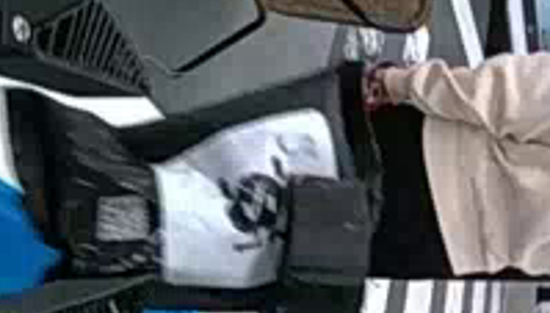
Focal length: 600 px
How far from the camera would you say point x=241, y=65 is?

It's roughly 85.5 inches from the lens.

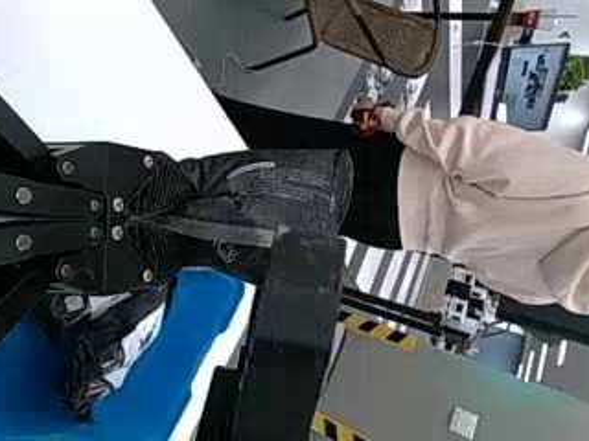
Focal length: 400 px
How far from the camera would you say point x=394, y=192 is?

It's roughly 41.4 inches from the lens.

